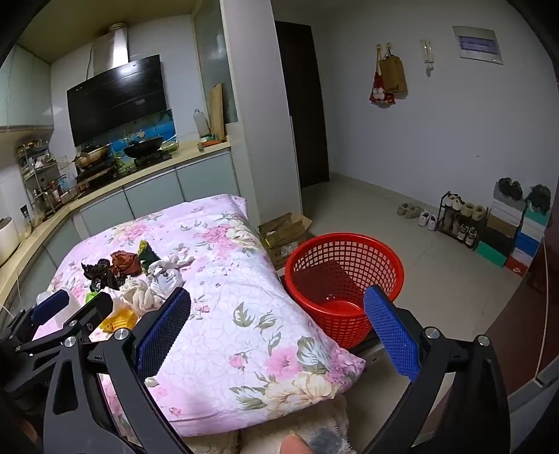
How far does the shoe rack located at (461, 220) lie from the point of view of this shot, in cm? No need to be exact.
That's 117 cm.
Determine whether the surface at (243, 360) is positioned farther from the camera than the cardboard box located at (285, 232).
no
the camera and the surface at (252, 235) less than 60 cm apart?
yes
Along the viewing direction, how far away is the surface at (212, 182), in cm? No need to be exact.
Roughly 136 cm.
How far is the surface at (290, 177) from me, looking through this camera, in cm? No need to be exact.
The camera is 133 cm from the surface at (290, 177).
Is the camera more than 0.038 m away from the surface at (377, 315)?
yes
